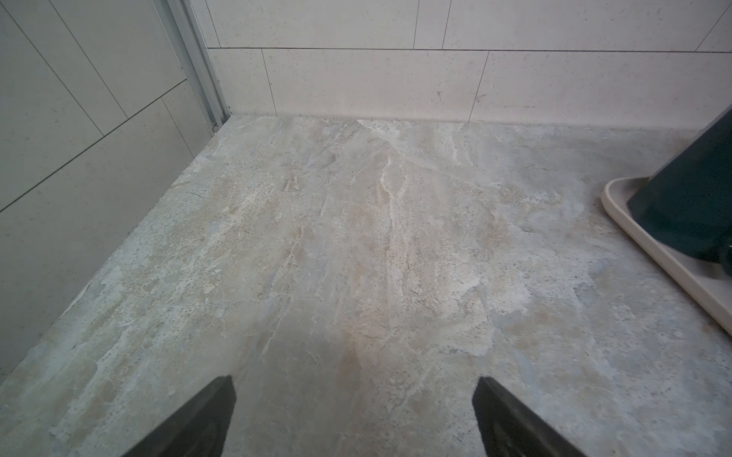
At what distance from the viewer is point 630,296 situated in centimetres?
18.9

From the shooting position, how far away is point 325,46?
0.353 metres

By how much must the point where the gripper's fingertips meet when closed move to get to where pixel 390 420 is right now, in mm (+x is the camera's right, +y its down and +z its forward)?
(20, 46, 51)

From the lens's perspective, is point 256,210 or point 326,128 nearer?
point 256,210

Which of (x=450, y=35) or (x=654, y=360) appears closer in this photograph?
(x=654, y=360)

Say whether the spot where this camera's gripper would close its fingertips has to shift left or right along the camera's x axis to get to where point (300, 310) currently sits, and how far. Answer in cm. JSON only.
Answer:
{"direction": "left", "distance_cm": 4.1}

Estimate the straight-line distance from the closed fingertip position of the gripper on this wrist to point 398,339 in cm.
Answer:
8.5

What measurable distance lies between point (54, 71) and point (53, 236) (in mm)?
135

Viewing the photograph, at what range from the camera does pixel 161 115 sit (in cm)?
33.2

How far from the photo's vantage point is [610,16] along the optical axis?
0.299 m

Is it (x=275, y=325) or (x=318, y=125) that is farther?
(x=318, y=125)

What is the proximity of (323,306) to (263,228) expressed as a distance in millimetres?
99

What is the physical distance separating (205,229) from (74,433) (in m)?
0.151

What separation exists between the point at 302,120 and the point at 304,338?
0.303 metres

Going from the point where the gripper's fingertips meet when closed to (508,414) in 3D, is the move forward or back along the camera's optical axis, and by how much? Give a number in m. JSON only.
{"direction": "back", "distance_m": 0.021}

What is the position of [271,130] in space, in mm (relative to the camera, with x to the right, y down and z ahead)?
(-117, -142, 356)

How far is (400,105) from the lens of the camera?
39.1 centimetres

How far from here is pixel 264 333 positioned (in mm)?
179

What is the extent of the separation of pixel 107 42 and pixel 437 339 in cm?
40.9

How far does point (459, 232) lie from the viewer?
232 millimetres

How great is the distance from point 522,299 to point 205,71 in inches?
18.94

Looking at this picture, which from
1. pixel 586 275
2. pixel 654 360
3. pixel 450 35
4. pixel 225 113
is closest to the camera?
pixel 654 360

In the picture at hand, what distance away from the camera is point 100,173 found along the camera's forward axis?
0.868ft

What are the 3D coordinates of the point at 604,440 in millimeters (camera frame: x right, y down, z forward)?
(135, 102, 137)

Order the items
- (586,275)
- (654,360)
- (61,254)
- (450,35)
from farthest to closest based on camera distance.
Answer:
(450,35), (61,254), (586,275), (654,360)

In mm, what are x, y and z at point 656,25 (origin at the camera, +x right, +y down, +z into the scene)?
(352, -236, 300)

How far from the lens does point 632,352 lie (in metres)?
0.165
